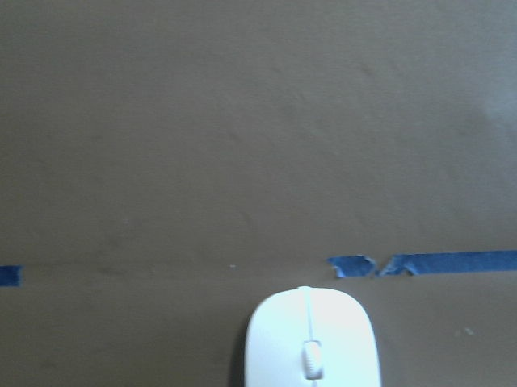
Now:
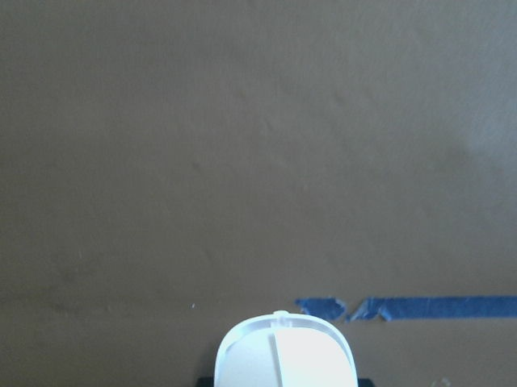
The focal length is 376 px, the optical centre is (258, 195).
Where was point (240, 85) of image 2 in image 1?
[274, 58]
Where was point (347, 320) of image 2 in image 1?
[376, 276]
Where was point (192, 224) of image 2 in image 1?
[231, 189]
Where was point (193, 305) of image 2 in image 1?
[233, 266]
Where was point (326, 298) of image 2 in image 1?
[356, 256]
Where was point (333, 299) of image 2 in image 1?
[363, 257]
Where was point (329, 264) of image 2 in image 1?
[359, 224]
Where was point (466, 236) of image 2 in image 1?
[485, 196]
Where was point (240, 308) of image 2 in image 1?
[277, 267]
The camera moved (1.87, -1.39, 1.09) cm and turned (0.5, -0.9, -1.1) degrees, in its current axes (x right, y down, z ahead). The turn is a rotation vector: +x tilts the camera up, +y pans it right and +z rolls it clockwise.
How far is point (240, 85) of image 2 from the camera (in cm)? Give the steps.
Match in image 1: (274, 58)
Lens distortion: small
Without the rotation = (274, 58) rotated by (-0.5, 0.9, 1.1) degrees = (282, 62)
Shift in x = 282 − 240 = 42 px
Pixels from centre = 282 − 258 = 24 px
Depth = (focal length × move right − pixels from centre × move ahead) / shift = (376 × 1.87 − 24 × 1.09) / 42 = (703.12 − 26.16) / 42 = 676.96 / 42 = 16.1 cm
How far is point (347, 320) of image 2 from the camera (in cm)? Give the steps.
Match in image 1: (376, 276)
Lens distortion: small
Without the rotation = (376, 276) rotated by (-0.5, 0.9, 1.1) degrees = (381, 282)
Shift in y = 282 − 320 = -38 px
Pixels from centre = 282 − 195 = 87 px
Depth = (focal length × move down − pixels from centre × move ahead) / shift = (376 × (-1.39) − 87 × 1.09) / (-38) = (-522.64 − 94.83) / (-38) = -617.47 / (-38) = 16.2 cm
